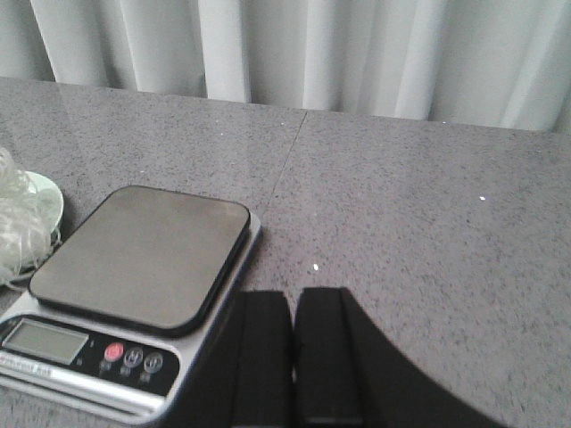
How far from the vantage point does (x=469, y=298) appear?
1.193ft

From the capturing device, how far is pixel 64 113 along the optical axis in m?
0.620

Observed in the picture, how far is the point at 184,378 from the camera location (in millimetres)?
285

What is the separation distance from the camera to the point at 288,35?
2.010ft

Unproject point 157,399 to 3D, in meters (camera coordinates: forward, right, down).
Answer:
(0.272, -0.077, 0.120)

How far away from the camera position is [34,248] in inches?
13.59

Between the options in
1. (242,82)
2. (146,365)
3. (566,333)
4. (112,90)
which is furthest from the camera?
(112,90)

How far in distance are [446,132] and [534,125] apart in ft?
0.392

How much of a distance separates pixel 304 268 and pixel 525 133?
15.21 inches

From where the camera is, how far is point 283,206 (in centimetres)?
45.9

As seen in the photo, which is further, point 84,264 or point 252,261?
point 252,261

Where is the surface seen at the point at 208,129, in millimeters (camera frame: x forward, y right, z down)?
(587, -99, -99)

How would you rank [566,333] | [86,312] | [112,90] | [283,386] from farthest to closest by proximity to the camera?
[112,90] → [566,333] → [86,312] → [283,386]

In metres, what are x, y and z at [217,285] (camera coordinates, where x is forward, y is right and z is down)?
(0.331, -0.049, 0.062)

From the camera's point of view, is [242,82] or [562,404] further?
[242,82]

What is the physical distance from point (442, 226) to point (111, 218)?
310mm

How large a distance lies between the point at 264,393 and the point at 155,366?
0.241 metres

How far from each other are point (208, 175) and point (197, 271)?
7.47 inches

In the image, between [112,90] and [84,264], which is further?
[112,90]

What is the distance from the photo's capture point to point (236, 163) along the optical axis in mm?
523

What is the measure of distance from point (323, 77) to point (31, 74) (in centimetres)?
49.0

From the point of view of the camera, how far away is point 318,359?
8.4cm

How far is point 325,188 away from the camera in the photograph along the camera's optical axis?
48.4 centimetres
